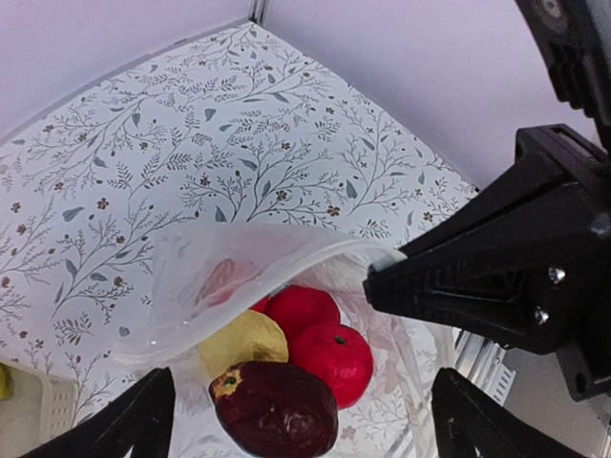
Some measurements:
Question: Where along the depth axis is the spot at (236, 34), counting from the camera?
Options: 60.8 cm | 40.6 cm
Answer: 60.8 cm

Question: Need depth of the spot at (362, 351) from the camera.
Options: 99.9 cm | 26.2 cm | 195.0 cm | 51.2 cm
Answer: 26.2 cm

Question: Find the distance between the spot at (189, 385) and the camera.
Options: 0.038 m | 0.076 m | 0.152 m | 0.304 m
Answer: 0.304 m

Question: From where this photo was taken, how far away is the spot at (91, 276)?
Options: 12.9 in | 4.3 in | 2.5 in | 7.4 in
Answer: 12.9 in

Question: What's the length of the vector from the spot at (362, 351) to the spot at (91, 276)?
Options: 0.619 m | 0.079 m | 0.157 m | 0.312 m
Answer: 0.312 m

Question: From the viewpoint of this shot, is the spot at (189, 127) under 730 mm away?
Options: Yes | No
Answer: Yes

